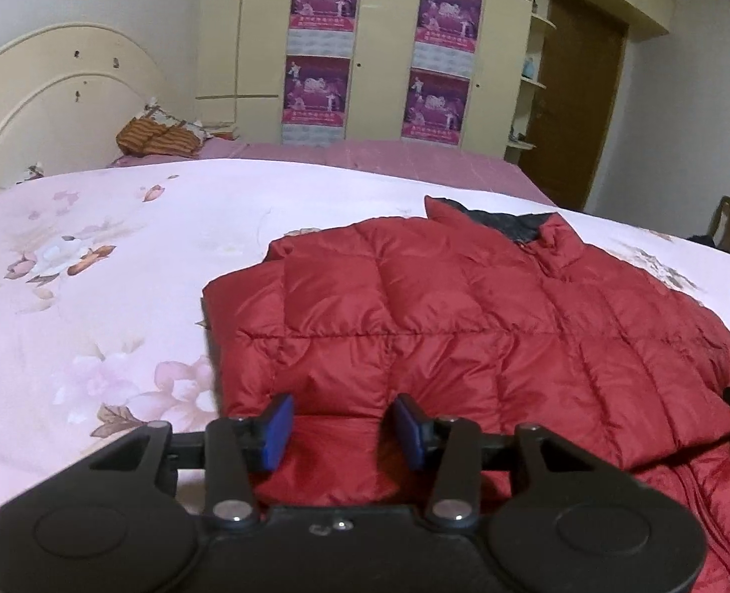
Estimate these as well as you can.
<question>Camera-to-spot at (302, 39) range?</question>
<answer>1.69m</answer>
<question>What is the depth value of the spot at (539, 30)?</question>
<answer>1.88m</answer>
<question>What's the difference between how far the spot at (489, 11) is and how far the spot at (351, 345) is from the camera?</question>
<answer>1.44m</answer>
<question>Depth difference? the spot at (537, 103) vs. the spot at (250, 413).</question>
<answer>2.13m</answer>
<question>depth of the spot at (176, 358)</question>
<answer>0.17m</answer>
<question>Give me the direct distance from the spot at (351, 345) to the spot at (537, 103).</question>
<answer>2.85m</answer>
